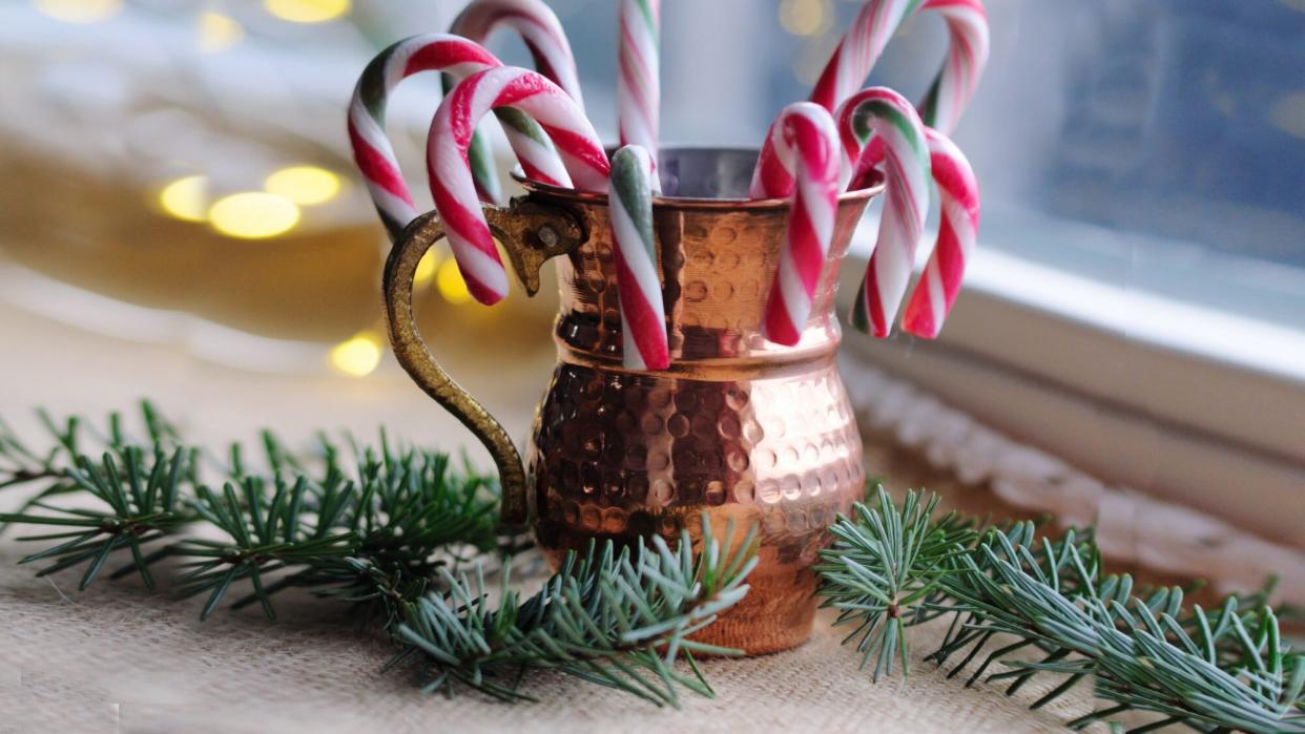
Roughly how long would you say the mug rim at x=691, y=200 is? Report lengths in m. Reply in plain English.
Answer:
The estimate for the length of the mug rim at x=691, y=200 is 0.080 metres.
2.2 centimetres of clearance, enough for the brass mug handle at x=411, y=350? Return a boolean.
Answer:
false
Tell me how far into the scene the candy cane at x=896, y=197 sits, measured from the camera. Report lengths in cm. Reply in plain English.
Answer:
The estimated depth of the candy cane at x=896, y=197 from the camera is 40.6 centimetres.
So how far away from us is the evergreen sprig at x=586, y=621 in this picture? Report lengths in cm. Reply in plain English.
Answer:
From the lens, the evergreen sprig at x=586, y=621 is about 39.3 centimetres away.
